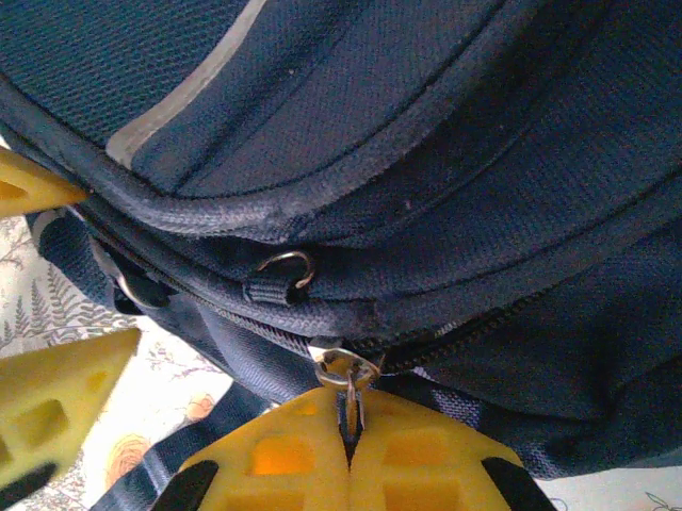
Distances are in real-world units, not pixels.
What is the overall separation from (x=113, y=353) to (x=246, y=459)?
74 millimetres

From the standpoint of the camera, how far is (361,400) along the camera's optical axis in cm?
8.2

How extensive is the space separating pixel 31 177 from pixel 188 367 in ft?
0.504

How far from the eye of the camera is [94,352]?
0.389 feet

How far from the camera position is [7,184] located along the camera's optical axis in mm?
98

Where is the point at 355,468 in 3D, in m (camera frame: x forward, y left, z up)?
(0.062, -0.002, -0.032)

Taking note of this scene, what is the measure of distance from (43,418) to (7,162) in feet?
0.216

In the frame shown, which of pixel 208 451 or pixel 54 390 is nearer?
pixel 208 451

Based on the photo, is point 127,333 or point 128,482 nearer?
point 127,333

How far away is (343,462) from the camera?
6.3 cm

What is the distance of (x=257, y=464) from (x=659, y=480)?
0.477ft

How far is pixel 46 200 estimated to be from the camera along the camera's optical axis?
0.333 ft

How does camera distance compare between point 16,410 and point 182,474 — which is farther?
point 16,410

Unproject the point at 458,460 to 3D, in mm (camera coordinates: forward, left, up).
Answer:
(63, -17, -31)

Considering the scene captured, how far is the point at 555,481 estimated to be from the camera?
149mm

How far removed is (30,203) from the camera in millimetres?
100

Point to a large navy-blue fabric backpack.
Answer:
(427, 160)

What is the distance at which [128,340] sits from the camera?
0.406ft
